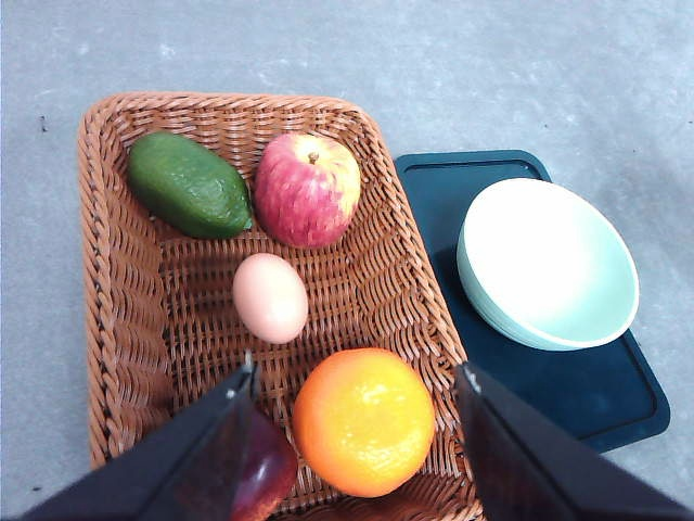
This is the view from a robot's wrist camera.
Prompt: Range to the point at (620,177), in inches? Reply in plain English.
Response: Depth: 21 inches.

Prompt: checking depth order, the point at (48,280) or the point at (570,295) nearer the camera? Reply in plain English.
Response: The point at (48,280), by the look of it.

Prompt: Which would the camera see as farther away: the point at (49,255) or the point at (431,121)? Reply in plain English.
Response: My answer is the point at (431,121).

